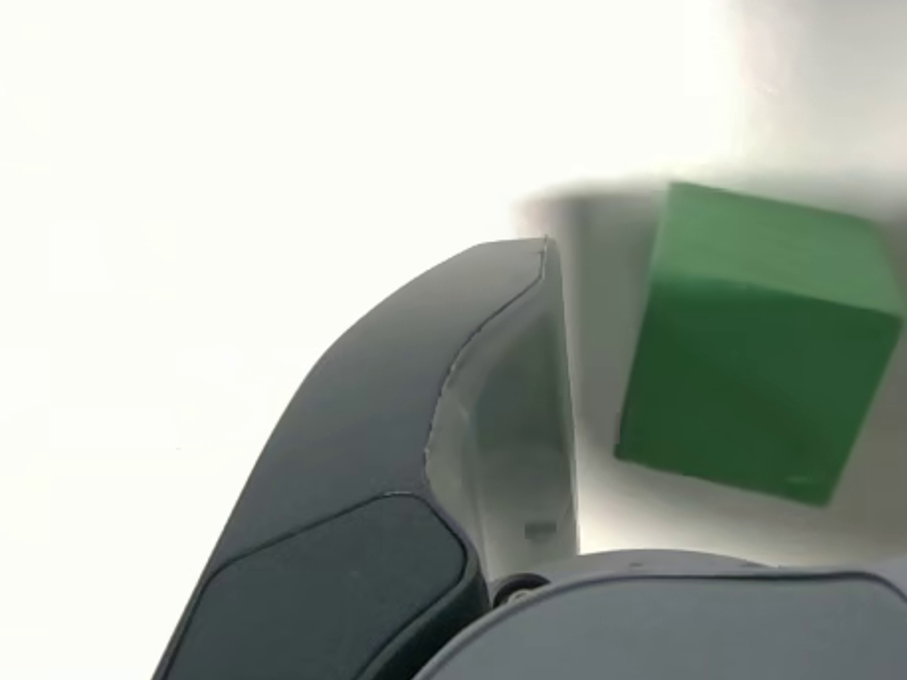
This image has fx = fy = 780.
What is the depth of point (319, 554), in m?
0.072
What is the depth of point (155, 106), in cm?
16.7
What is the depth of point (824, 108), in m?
0.140
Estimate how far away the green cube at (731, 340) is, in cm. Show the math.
Real size ≈ 3.8 cm
Edge pixels: (643, 323), (884, 370)
Size in pixels = √((884 - 643)² + (370 - 323)²) = 246 px
Distance from the camera = focal length × real size / size in pixels = 780 × 3.8 / 246 = 12.0 cm
